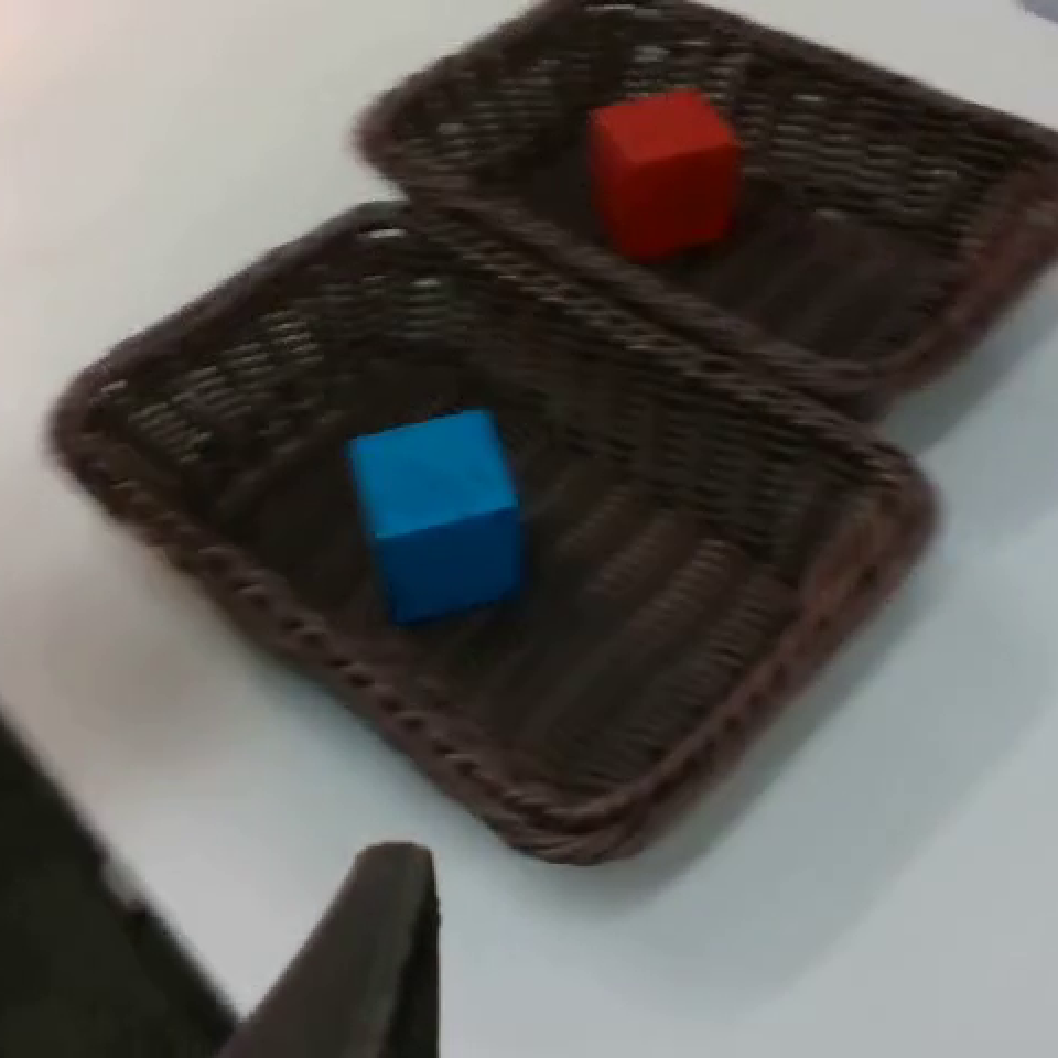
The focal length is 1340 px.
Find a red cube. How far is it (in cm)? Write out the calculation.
Pixel: (664, 168)
Edge pixels: (650, 97), (683, 250)
Apparent size = √((683 - 650)² + (250 - 97)²) = 157 px
Physical size ≈ 6.8 cm
Depth = focal length × physical size / apparent size = 1340 × 6.8 / 157 = 58.0 cm
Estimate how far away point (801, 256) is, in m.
0.60
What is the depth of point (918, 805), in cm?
43.5
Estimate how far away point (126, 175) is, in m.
0.71
